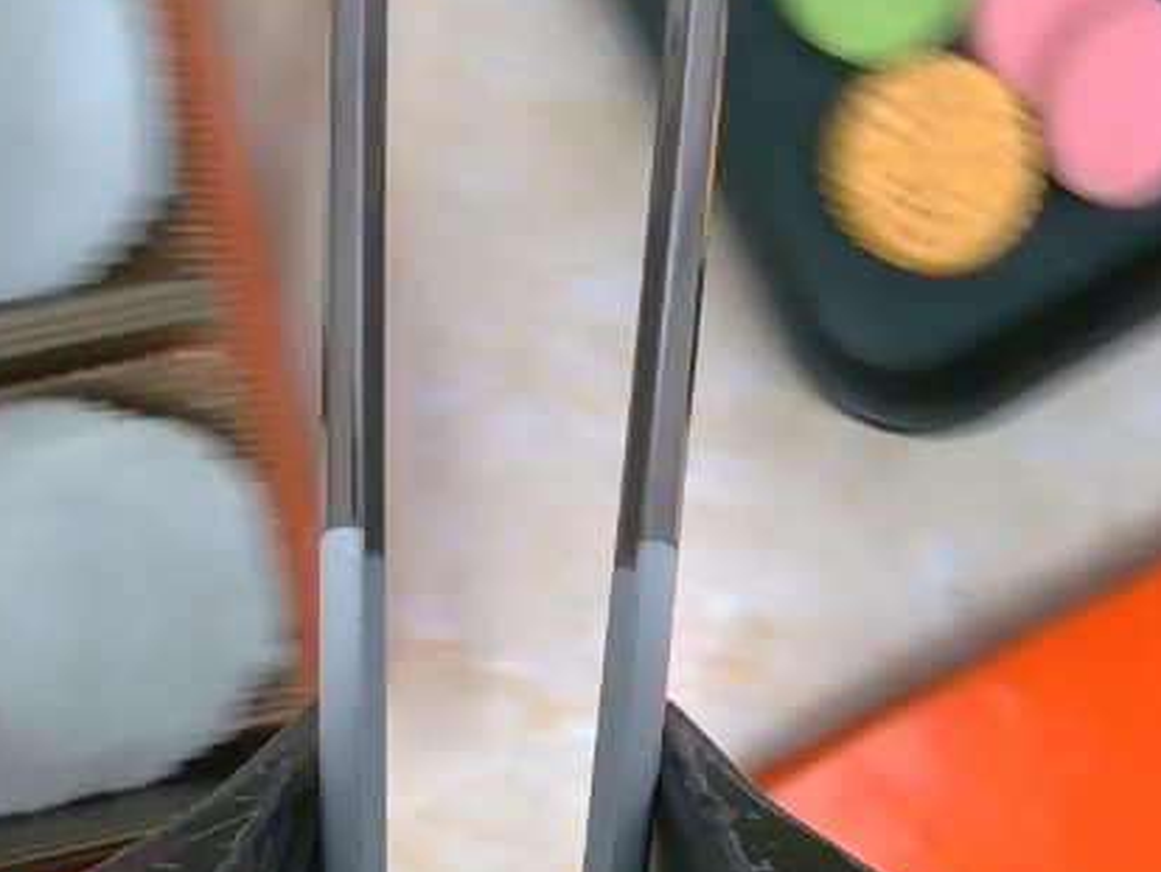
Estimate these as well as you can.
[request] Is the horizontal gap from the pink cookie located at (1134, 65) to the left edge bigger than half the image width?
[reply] Yes.
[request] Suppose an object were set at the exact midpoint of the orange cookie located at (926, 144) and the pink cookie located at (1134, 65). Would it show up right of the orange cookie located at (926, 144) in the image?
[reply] Yes.
